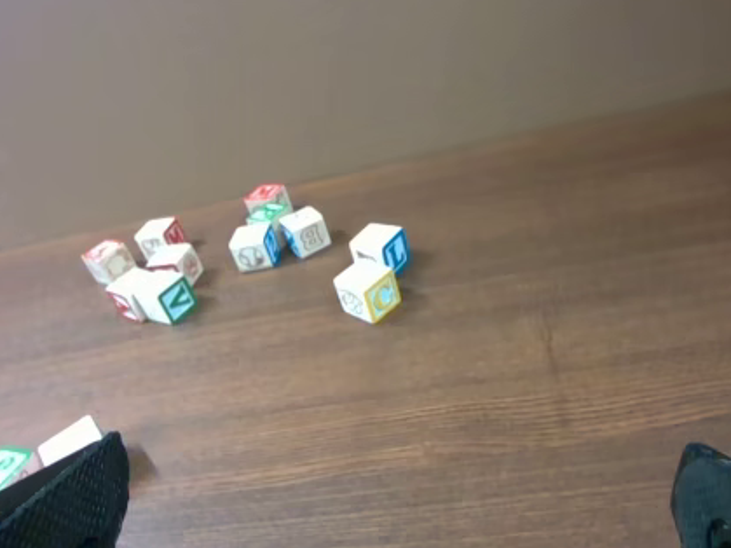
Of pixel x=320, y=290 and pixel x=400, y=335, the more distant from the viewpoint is pixel x=320, y=290.
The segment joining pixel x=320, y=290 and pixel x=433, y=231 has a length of 10.6 cm.
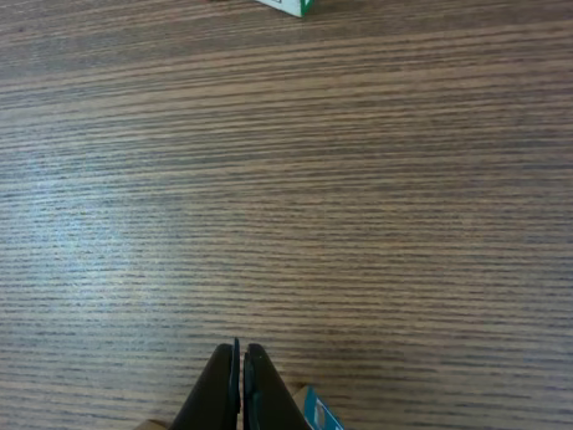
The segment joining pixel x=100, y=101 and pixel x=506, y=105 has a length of 13.4 cm.
